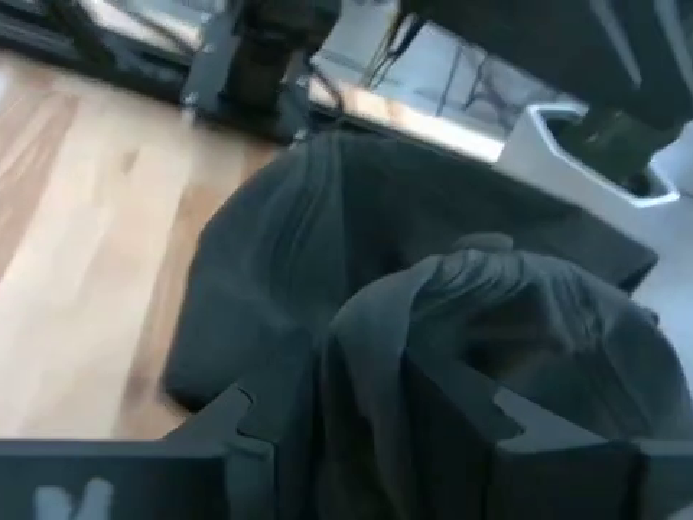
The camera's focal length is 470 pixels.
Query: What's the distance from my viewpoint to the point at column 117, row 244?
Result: About 31.4 cm.
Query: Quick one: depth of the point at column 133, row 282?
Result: About 30.2 cm.
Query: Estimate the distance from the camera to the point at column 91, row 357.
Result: About 25.8 cm.
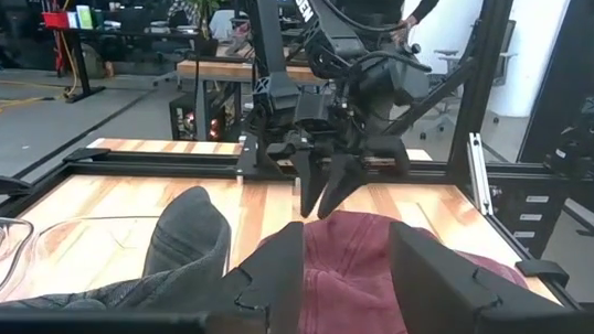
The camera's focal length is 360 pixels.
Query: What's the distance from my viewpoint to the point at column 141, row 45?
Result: About 471.6 cm.
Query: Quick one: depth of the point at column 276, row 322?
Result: About 6.5 cm.
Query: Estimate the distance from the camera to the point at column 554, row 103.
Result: About 262.2 cm.
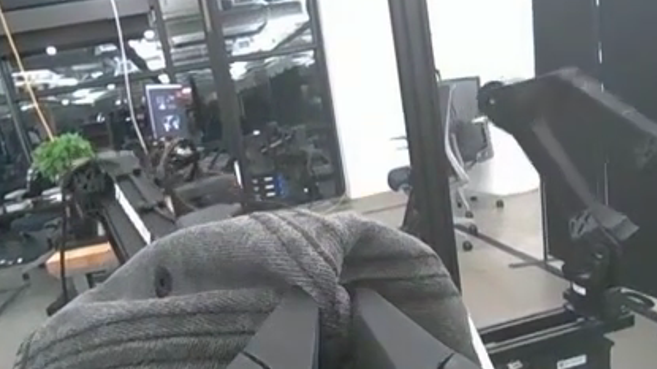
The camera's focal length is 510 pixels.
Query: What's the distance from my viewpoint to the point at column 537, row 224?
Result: About 374.6 cm.
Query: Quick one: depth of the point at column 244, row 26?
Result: About 444.4 cm.
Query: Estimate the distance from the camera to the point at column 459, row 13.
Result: About 400.2 cm.
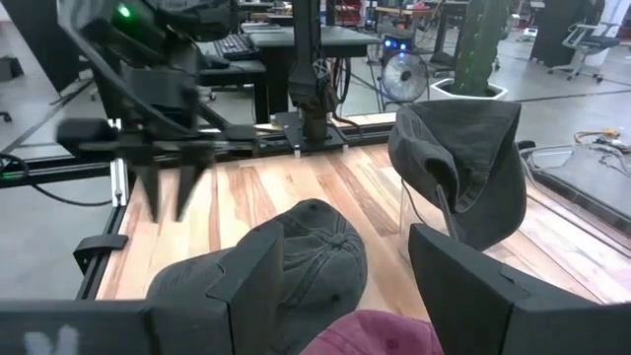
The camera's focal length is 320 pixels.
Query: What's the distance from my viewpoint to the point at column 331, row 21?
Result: About 153.2 cm.
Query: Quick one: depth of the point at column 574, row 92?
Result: About 384.5 cm.
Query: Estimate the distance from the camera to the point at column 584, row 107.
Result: About 344.6 cm.
